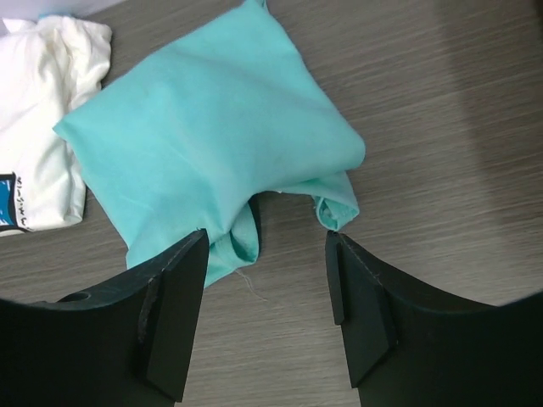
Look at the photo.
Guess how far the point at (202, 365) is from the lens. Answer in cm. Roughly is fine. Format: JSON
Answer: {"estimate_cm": 28}
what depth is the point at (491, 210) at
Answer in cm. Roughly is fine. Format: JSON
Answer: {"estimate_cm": 24}
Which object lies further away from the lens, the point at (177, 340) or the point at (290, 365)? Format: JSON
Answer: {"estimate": "point at (290, 365)"}
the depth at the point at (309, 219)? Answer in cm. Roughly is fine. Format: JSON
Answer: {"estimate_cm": 27}
